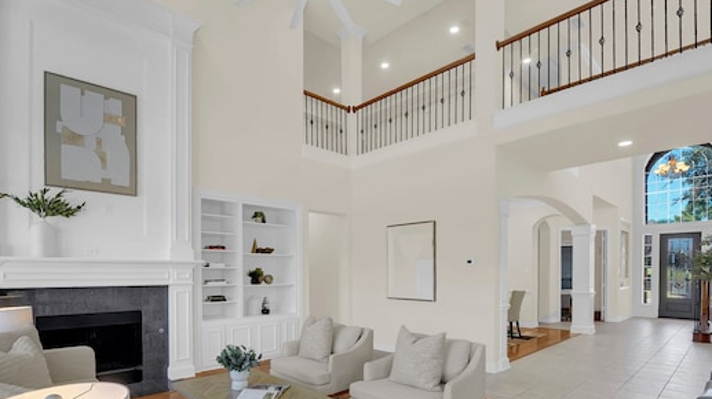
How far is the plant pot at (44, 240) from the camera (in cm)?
414.1
